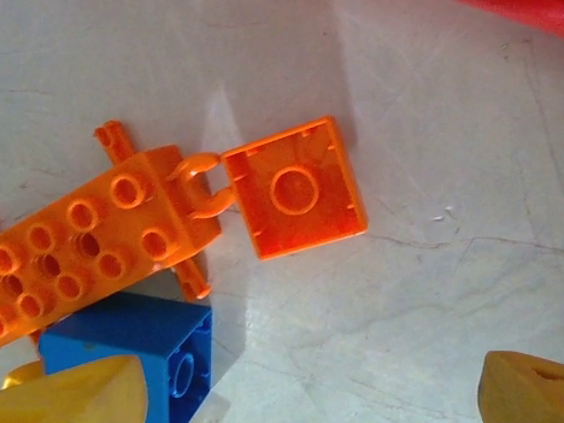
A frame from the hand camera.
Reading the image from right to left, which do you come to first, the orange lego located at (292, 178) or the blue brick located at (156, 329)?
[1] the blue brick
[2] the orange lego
2
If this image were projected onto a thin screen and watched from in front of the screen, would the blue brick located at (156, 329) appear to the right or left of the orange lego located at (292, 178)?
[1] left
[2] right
1
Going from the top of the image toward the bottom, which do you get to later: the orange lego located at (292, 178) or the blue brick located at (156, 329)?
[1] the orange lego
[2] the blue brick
2
